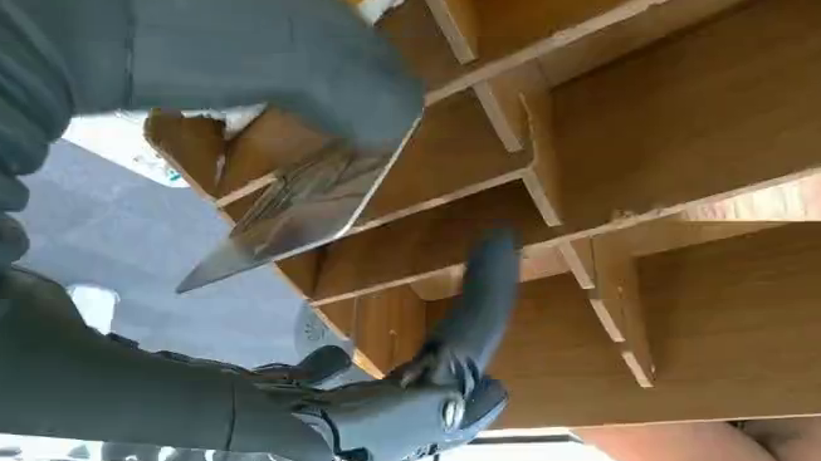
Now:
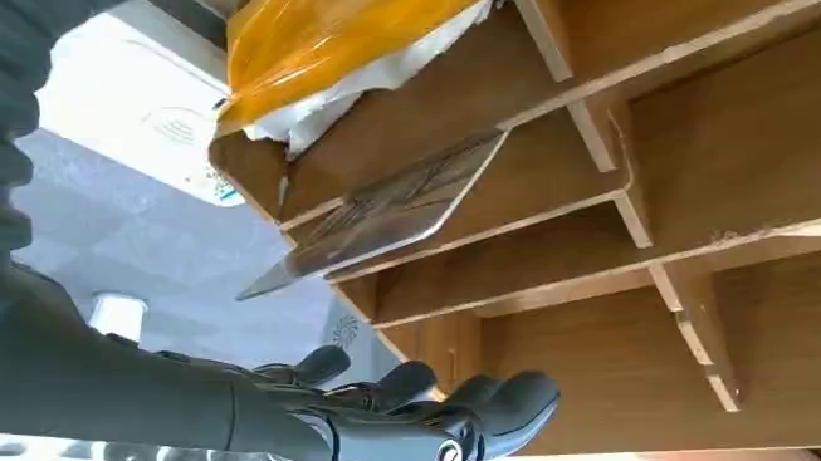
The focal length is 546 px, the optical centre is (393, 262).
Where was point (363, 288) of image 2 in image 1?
[302, 265]
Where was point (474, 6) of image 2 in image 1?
out of view
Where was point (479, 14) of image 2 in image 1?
out of view
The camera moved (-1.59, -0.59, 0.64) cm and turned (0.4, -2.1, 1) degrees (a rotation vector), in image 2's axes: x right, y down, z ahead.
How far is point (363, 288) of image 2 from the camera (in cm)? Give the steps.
Same point in image 1: (302, 265)
Lens distortion: small
Corrected for the turn = (302, 265) rotated by (-0.4, 2.1, -1) degrees = (323, 270)
Parallax in x = 323 - 363 = -40 px
Pixels from centre = 323 - 393 = -70 px
Depth = (focal length * move right - pixels from centre * move ahead) / parallax = (546 * (-1.59) - (-70) * 0.64) / (-40) = (-868.14 - (-44.8)) / (-40) = -823.34 / (-40) = 20.6 cm
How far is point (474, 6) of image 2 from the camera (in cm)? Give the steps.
Same point in image 1: out of view, so can't triangulate
Estimated depth: about 12.2 cm
